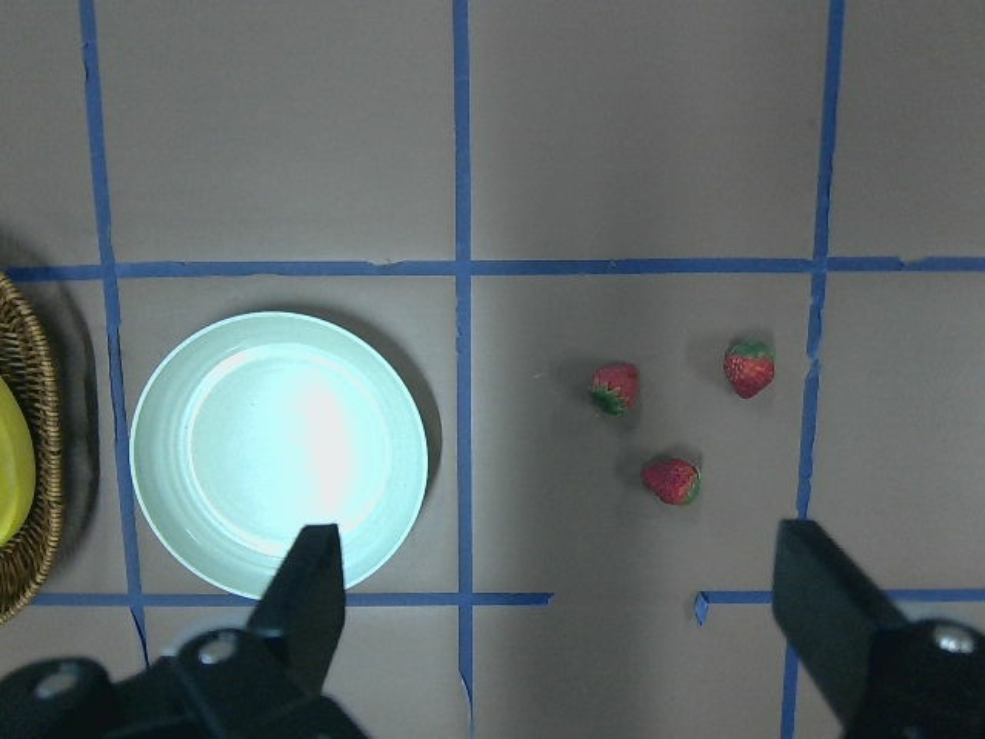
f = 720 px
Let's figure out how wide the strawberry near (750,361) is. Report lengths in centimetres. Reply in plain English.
The estimated width of the strawberry near (750,361) is 3.0 cm.
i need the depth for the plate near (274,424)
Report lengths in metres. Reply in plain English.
The plate near (274,424) sits 0.491 m from the camera.
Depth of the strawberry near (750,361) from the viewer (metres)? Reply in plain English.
The distance between the lens and the strawberry near (750,361) is 0.461 m.
